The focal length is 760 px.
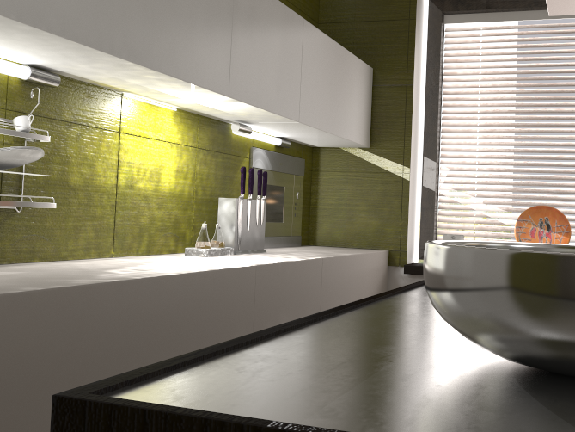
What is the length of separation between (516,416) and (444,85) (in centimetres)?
384

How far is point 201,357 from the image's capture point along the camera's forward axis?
64cm

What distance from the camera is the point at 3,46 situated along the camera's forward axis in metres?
1.86

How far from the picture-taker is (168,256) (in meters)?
2.71

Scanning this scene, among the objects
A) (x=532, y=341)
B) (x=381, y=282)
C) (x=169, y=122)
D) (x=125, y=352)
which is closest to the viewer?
(x=532, y=341)

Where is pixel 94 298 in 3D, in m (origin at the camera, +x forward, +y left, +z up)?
(1.69, 0.42, -0.18)

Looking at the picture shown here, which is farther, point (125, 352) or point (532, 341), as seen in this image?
point (125, 352)

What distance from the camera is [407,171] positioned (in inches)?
159

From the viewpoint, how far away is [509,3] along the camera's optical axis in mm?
3991

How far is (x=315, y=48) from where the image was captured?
326cm

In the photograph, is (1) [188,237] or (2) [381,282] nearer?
(1) [188,237]

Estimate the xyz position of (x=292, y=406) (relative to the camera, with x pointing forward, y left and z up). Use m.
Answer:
(0.50, 0.00, -0.12)

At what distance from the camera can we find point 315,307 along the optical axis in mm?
3016

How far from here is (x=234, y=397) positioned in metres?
0.52

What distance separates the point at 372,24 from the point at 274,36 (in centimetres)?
142

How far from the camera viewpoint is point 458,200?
13.5 ft

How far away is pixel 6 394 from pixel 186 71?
1.13 m

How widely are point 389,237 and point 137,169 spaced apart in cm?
179

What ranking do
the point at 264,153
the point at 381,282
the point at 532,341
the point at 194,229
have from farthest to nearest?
the point at 381,282, the point at 264,153, the point at 194,229, the point at 532,341

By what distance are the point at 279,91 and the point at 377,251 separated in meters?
1.24

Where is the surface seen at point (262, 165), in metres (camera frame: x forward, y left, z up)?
(3.57, 0.12, 0.24)

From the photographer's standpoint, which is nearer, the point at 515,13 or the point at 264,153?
the point at 264,153

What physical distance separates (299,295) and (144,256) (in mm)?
588
